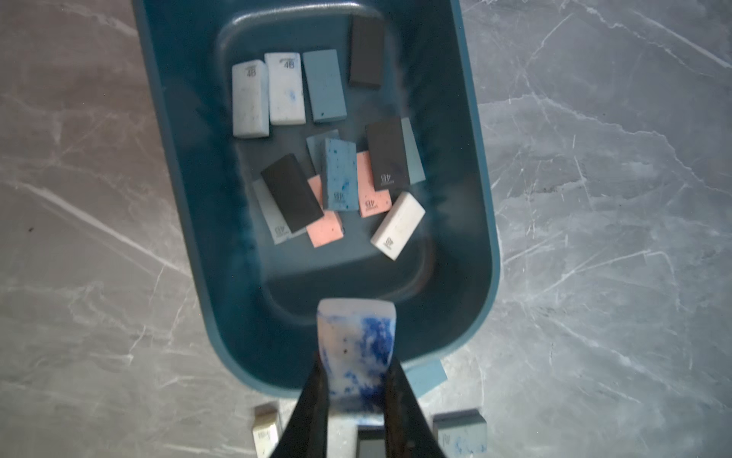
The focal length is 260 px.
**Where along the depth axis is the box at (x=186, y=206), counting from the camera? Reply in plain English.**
Along the camera's viewing axis, the box at (x=186, y=206) is 4.9 inches out.

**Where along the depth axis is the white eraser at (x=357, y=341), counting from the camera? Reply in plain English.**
Along the camera's viewing axis, the white eraser at (x=357, y=341) is 3.2 inches out.

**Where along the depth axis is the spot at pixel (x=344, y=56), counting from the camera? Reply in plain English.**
Along the camera's viewing axis, the spot at pixel (x=344, y=56) is 7.6 inches out.

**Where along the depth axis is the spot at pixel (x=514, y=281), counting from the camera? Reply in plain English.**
Along the camera's viewing axis, the spot at pixel (x=514, y=281) is 8.9 inches out.

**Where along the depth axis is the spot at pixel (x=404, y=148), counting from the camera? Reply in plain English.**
Along the camera's viewing axis, the spot at pixel (x=404, y=148) is 6.9 inches out.

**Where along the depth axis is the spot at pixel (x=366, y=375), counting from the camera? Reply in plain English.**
Along the camera's viewing axis, the spot at pixel (x=366, y=375) is 3.3 inches out.

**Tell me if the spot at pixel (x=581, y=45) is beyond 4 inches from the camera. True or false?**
true

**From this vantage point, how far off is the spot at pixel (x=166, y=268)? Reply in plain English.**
The camera sees the spot at pixel (x=166, y=268) at a depth of 7.3 inches.

